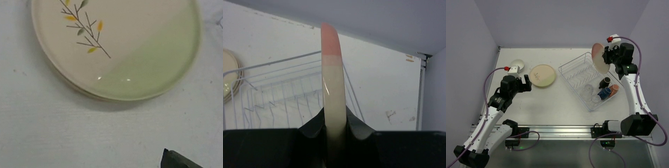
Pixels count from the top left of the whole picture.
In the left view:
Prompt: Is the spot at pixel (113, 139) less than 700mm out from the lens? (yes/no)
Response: yes

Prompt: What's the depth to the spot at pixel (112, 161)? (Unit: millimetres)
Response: 341mm from the camera.

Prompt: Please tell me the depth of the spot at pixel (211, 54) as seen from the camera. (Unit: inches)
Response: Roughly 16.6in.

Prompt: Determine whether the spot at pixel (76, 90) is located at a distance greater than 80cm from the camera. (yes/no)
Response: no

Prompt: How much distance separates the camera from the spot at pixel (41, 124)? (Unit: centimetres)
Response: It's roughly 33.3cm from the lens.

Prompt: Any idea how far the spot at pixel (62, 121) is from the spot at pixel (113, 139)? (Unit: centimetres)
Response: Roughly 6.5cm.

